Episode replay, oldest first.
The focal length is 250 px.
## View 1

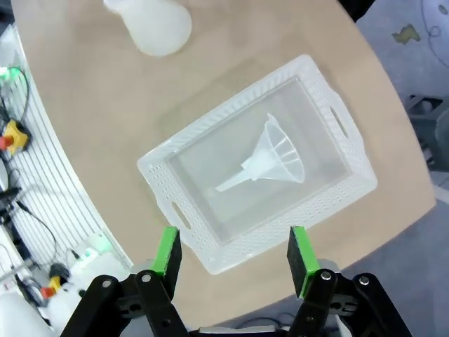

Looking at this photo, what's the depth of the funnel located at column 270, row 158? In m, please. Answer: 0.408
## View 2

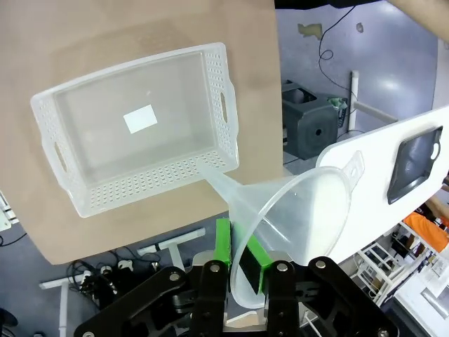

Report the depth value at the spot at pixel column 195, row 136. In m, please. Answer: 0.463
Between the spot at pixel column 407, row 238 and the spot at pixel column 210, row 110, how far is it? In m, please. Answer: 3.752
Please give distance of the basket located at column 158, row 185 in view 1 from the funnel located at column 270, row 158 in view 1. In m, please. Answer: 0.182
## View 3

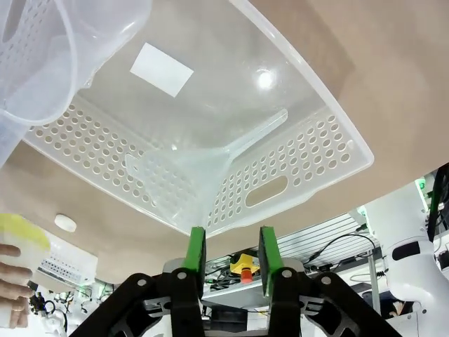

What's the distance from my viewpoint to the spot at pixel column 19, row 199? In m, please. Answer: 0.446
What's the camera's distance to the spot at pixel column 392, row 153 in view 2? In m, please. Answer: 0.767
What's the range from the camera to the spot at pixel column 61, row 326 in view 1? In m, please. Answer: 0.371
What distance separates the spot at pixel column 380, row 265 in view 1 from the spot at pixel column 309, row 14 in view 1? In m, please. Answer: 1.547
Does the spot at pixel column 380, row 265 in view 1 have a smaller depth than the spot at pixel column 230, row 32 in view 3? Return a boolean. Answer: False
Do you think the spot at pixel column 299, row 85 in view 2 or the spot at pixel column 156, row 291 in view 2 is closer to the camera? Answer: spot at pixel column 156, row 291 in view 2
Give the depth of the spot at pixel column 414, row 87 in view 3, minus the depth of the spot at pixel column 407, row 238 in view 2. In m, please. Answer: -2.717
